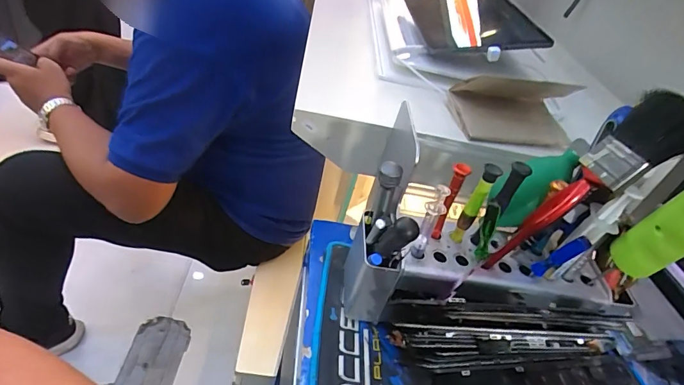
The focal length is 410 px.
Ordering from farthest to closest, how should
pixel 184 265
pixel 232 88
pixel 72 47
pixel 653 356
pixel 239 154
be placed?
pixel 184 265 → pixel 72 47 → pixel 239 154 → pixel 232 88 → pixel 653 356

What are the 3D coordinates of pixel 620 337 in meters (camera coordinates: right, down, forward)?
(0.297, 0.154, 0.440)

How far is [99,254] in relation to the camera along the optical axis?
4.375 ft

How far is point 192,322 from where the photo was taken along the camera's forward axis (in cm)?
132.7

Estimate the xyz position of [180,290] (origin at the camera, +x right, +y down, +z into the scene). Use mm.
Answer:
(-534, 326, 1372)

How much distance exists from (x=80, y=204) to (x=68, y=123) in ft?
0.513

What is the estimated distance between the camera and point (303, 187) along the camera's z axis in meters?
0.890

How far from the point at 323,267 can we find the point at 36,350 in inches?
10.05

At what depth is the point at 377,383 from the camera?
1.172 feet

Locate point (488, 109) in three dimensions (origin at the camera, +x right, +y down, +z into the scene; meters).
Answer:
(0.184, -0.104, 0.519)

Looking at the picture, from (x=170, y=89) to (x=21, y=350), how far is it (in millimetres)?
464

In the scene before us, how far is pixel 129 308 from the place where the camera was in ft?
4.493

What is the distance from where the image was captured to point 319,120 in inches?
17.91

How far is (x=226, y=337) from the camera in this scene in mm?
1257

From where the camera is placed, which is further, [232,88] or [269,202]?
[269,202]

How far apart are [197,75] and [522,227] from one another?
553 mm

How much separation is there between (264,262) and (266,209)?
0.196 meters

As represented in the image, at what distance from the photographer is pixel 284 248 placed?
101.6cm

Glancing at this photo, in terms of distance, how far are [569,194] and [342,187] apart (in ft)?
2.638

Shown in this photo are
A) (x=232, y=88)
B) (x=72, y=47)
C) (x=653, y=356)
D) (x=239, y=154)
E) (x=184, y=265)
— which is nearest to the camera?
(x=653, y=356)

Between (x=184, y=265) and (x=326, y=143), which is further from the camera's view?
(x=184, y=265)

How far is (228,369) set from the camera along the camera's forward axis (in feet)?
3.936

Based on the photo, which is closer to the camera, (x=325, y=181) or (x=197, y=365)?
(x=325, y=181)
